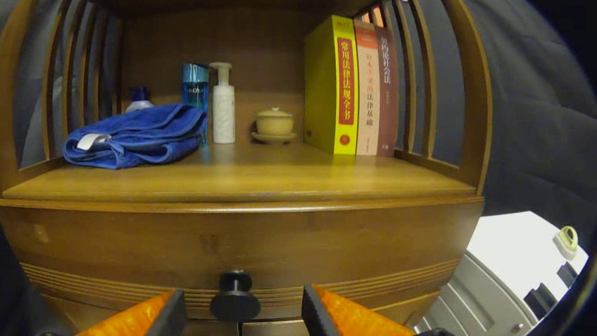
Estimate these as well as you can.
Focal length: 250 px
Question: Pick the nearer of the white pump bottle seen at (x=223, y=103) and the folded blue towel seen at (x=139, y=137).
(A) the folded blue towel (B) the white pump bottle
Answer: A

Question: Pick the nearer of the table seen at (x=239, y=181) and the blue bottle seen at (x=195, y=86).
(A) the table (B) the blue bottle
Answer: A

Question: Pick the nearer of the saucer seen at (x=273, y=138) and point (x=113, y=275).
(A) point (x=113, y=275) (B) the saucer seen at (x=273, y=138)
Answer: A

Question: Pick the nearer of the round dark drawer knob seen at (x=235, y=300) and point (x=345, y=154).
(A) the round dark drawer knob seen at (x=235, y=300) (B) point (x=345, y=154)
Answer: A

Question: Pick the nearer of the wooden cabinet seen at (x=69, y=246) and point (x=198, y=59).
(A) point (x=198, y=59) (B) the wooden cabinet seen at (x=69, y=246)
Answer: B

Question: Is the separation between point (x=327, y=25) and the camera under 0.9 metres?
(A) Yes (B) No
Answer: A

